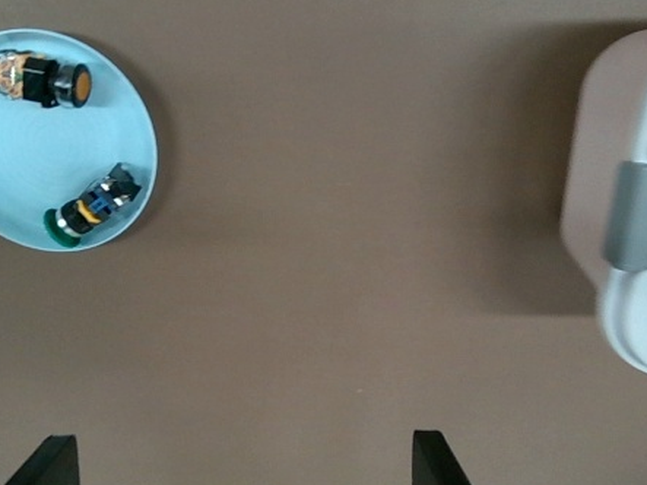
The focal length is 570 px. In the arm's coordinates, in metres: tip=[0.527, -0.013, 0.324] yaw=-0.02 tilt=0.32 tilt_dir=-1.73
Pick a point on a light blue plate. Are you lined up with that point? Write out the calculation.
Light blue plate: pixel (15, 158)
Going straight down, the gripper lands at: (289, 146)
Error right in the image ≈ -0.234 m
Error up in the image ≈ -0.008 m
Image right, in the arm's axes = (cos(yaw), sin(yaw)) = (cos(-0.02), sin(-0.02)) = (1.000, -0.020)
Image up, in the arm's axes = (-sin(yaw), cos(yaw)) = (0.020, 1.000)
Move = error right × image right + error up × image up = -0.234 × (1.000, -0.020) + (-0.008) × (0.020, 1.000) = (-0.234, -0.003) m
Target = tip + move = (0.527, -0.013) + (-0.234, -0.003) = (0.293, -0.016) m
Distance to move = √((-0.234)² + (-0.003)²) = 0.234 m
Lined up (within 0.02 m)? 0.234 ≥ 0.02, so no
